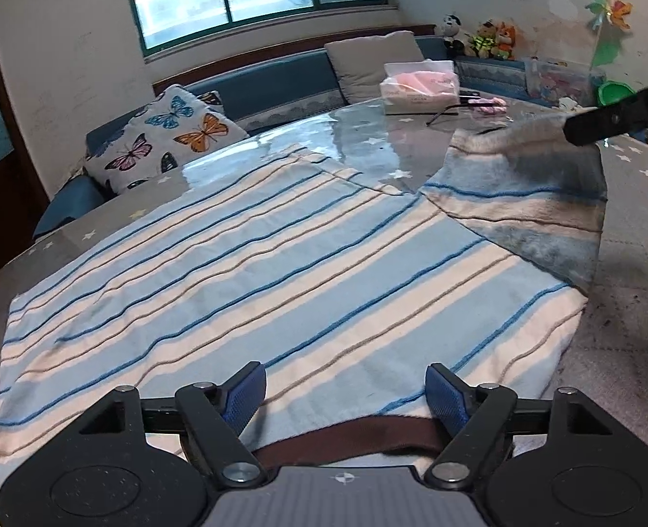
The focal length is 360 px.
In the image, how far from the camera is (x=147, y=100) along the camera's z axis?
1.646m

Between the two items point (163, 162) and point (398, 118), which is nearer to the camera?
point (398, 118)

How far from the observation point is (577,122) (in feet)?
0.481

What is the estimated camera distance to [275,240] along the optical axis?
293 millimetres

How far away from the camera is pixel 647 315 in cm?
15.3

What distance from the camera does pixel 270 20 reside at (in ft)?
7.092

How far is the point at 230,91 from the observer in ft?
5.503

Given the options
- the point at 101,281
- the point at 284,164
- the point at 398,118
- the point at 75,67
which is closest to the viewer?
the point at 101,281

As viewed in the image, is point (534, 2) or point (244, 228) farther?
point (534, 2)

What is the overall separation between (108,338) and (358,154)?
1.093 feet

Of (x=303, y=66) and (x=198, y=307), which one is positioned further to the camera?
(x=303, y=66)

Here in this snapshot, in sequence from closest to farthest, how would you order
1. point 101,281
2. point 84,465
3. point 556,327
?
point 84,465
point 556,327
point 101,281

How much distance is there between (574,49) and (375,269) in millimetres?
2111

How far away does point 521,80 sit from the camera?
5.314 ft

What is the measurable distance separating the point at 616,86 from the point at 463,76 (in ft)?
3.499

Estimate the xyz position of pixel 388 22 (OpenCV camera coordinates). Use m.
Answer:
(0.504, -2.034, 2.489)

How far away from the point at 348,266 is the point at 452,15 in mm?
2605

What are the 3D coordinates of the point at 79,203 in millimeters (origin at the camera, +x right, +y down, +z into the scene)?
(-918, -233, 1105)

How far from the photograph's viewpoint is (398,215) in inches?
10.76

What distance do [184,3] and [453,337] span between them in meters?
2.837

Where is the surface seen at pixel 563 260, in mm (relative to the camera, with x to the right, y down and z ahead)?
(150, -4, 189)

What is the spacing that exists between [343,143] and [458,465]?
0.454 m

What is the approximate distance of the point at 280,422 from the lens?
0.157 metres
